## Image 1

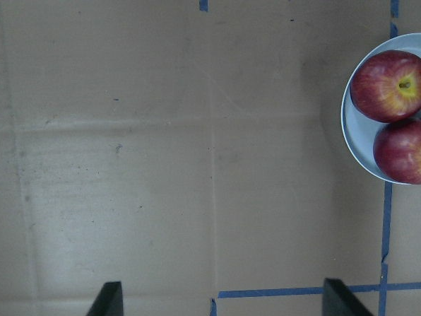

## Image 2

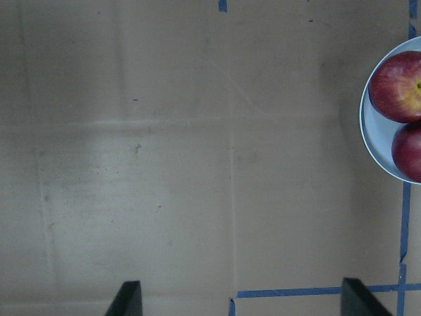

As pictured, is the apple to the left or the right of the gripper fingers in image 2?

right

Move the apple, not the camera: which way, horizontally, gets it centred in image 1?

left

